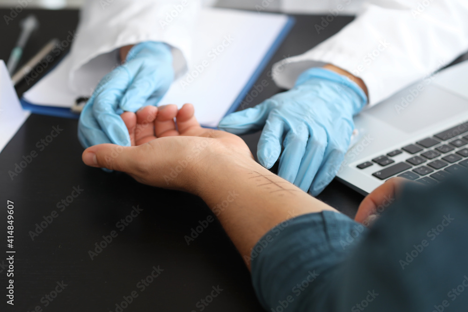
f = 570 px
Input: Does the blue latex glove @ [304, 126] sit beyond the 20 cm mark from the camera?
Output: Yep
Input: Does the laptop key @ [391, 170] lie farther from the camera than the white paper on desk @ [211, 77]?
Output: Nope
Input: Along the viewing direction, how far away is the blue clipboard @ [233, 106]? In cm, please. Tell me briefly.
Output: Roughly 58.5 cm from the viewpoint.
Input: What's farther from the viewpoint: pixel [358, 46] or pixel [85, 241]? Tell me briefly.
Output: Pixel [358, 46] is further.
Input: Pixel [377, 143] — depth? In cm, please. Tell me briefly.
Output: It's roughly 51.5 cm from the lens.
